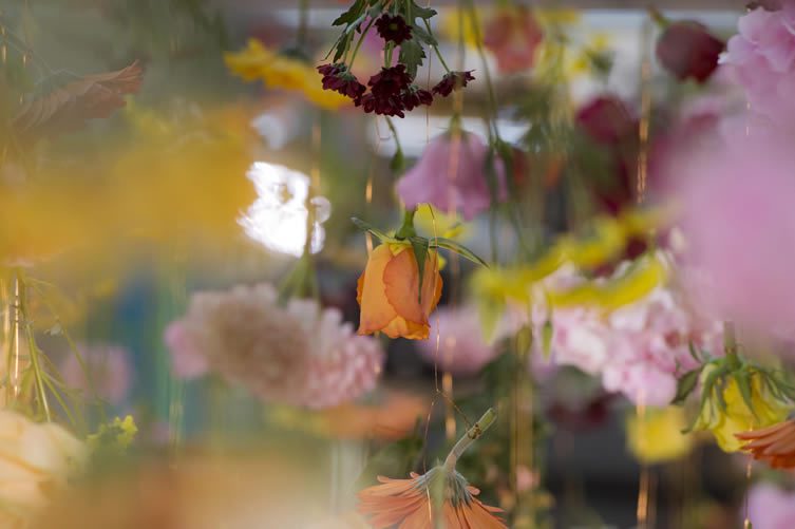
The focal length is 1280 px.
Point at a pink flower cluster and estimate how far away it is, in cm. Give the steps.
Location: (275, 347)
Edge pixels: (171, 324), (380, 371)
Apparent size = sqrt((380 - 171)**2 + (371 - 324)**2) = 214 px
Physical size ~ 14.6 cm
Depth = focal length * physical size / apparent size = 1280 * 14.6 / 214 = 87.3 cm
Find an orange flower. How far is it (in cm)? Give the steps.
Location: (398, 293)
Edge pixels: (391, 337), (405, 244)
Apparent size = sqrt((405 - 391)**2 + (337 - 244)**2) = 94 px
Physical size ~ 4.7 cm
Depth = focal length * physical size / apparent size = 1280 * 4.7 / 94 = 64.0 cm
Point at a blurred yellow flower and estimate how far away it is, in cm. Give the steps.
Location: (282, 74)
Edge pixels: (227, 53), (348, 102)
Apparent size = sqrt((348 - 227)**2 + (102 - 53)**2) = 131 px
Physical size ~ 8.6 cm
Depth = focal length * physical size / apparent size = 1280 * 8.6 / 131 = 84.0 cm
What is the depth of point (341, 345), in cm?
87.4
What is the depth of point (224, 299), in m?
0.860
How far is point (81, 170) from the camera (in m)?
0.730
